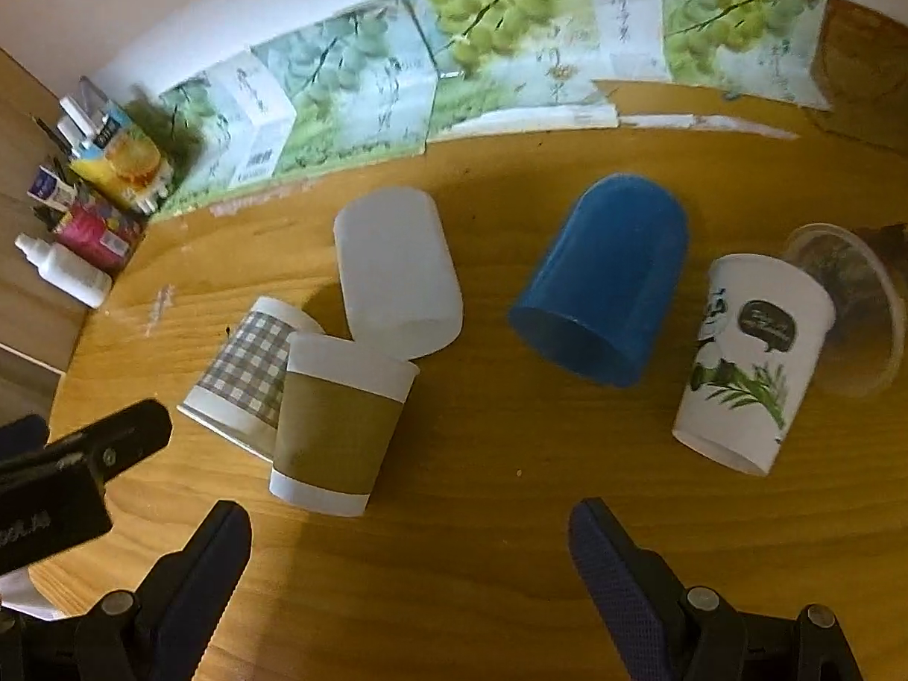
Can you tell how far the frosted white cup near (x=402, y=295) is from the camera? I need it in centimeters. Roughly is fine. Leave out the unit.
23

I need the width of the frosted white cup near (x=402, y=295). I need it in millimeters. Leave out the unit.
61

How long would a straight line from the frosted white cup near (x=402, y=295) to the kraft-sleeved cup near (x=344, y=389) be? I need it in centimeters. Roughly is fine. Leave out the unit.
6

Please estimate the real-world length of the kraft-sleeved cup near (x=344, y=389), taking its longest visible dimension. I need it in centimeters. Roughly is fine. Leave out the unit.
8

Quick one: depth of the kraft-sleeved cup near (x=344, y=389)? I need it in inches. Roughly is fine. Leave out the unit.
8

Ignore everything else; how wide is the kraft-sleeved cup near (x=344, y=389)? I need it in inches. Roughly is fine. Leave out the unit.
2

